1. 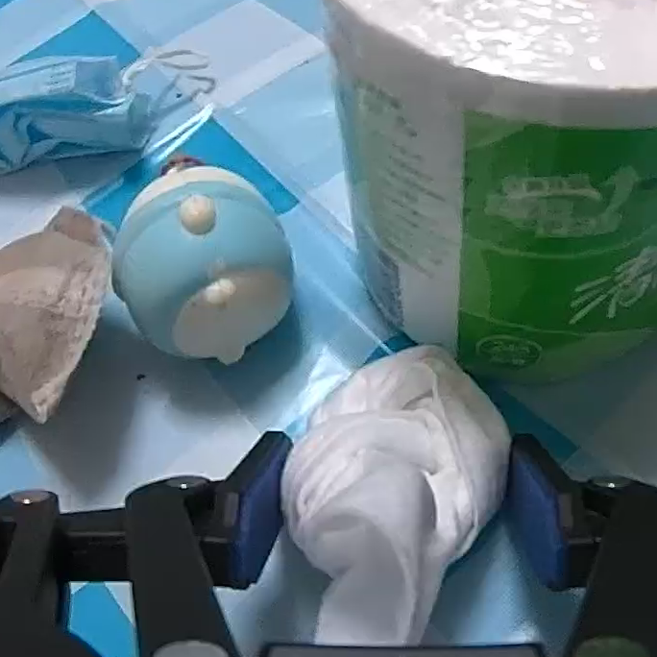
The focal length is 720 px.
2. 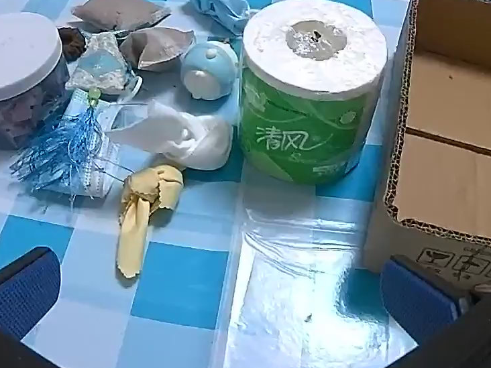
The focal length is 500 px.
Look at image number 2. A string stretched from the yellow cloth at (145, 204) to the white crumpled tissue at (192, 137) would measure 57 millimeters.
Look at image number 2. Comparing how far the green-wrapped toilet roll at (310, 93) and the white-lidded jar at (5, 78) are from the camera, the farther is the white-lidded jar.
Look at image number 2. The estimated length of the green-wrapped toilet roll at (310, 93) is 131 millimeters.
